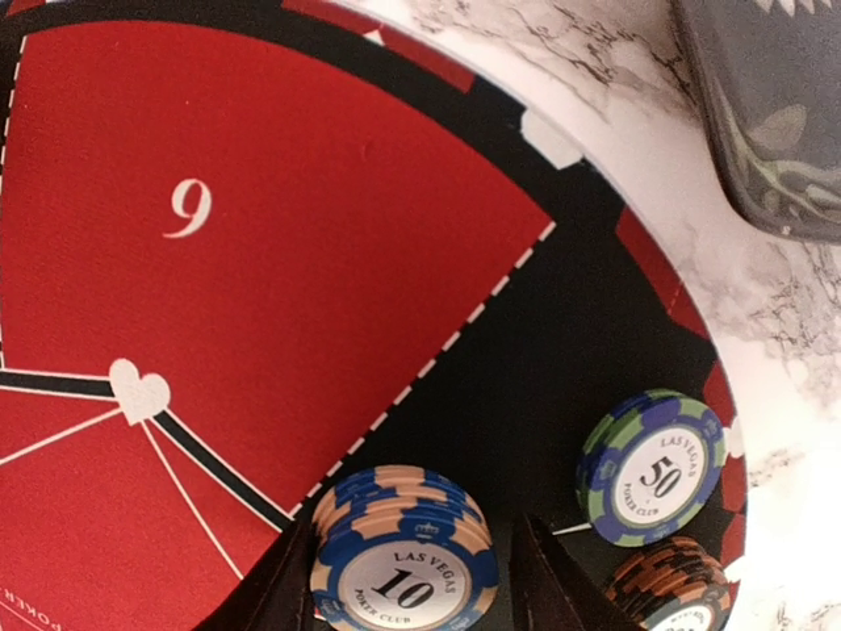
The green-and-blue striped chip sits 9.0 cm from the camera.
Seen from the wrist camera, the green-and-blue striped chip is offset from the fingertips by 5.5 cm right.
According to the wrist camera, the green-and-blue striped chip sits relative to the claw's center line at 1.6 cm up.
